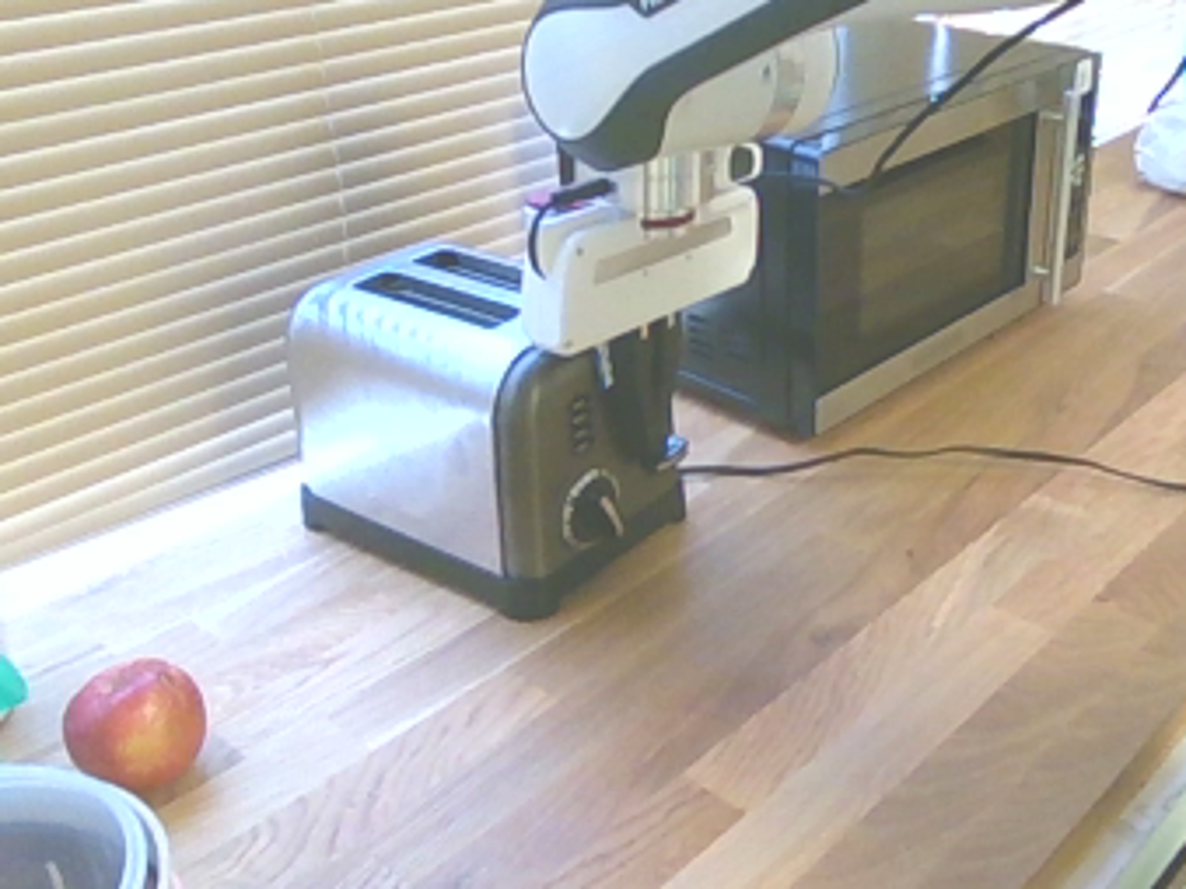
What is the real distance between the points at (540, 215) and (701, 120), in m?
0.133
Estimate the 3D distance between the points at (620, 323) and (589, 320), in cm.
3.0
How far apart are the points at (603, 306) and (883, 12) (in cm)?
30.2
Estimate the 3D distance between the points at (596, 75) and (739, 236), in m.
0.273
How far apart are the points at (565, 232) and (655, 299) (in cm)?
9.3
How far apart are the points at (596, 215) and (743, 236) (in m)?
0.138
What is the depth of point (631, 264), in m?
0.872
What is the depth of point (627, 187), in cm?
84.4
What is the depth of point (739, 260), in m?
0.961
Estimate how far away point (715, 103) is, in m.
0.730
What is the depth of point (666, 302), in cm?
90.6
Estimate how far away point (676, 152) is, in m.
0.744
